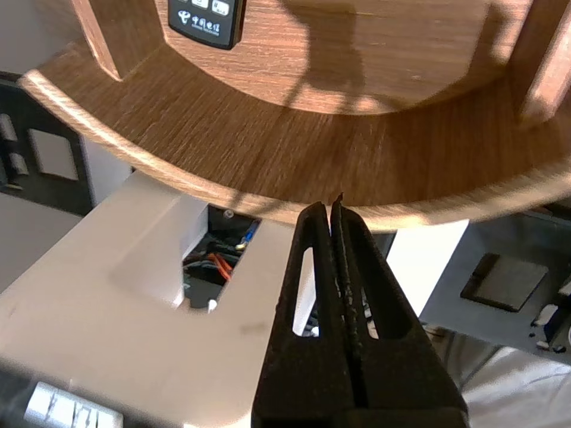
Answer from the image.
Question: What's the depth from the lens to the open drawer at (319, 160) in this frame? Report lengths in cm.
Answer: approx. 27.3 cm

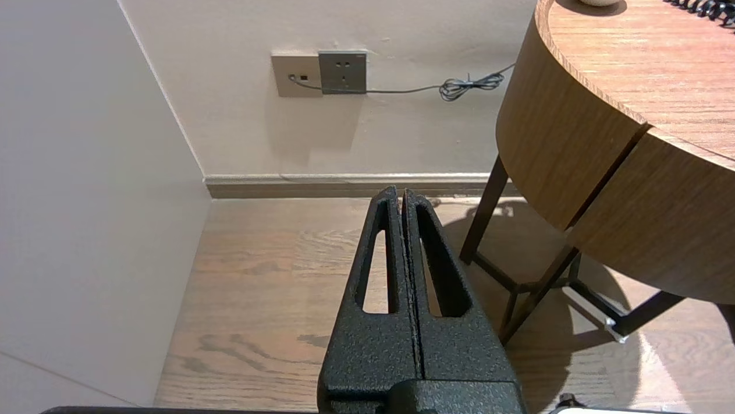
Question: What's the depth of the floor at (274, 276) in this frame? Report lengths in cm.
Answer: approx. 77.2 cm

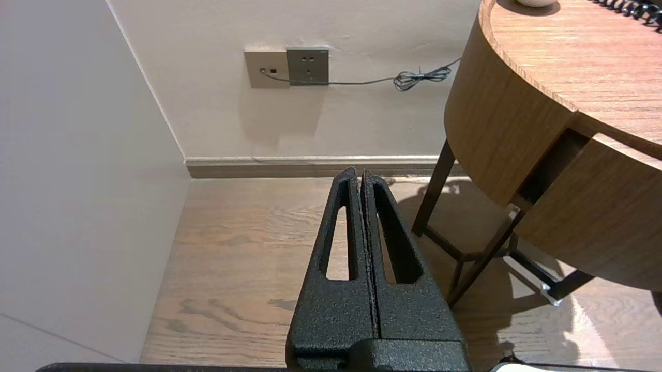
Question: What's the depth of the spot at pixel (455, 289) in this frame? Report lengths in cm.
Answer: approx. 68.6 cm

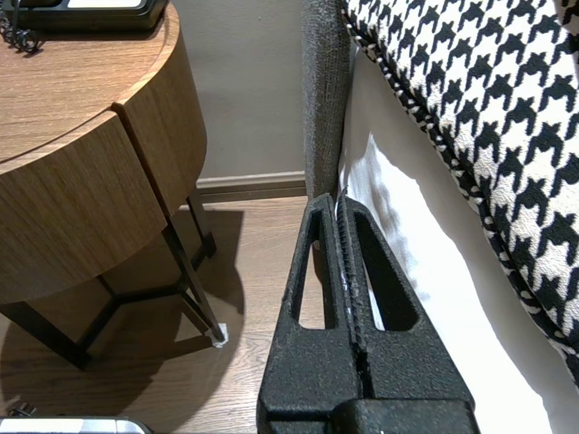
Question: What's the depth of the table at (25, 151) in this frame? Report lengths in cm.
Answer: approx. 30.5 cm

